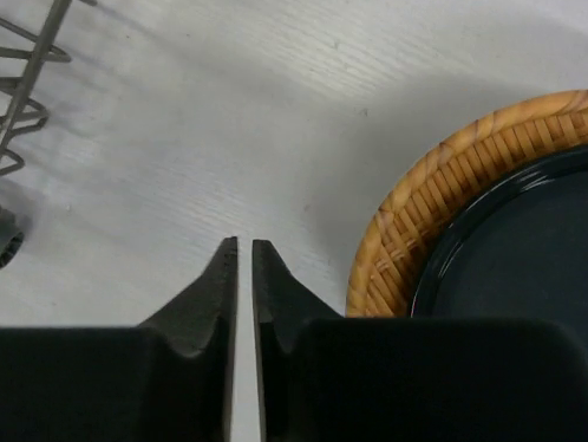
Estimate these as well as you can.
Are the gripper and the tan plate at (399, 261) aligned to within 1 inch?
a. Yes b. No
b

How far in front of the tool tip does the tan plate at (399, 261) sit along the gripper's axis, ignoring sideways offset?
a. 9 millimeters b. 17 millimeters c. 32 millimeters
c

